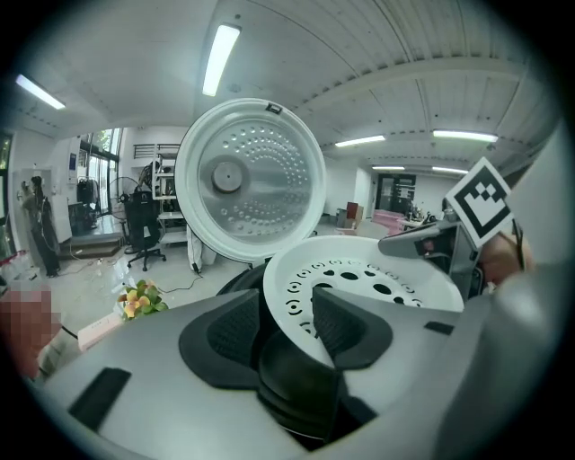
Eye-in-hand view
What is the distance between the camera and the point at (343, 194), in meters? 5.126 meters
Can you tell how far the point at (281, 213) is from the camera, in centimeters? 24.6 centimeters
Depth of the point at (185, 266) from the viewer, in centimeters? 175.1 centimeters
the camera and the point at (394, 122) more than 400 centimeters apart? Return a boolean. false
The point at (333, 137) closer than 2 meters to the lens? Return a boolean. false
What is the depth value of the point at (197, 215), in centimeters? 15.8 centimeters
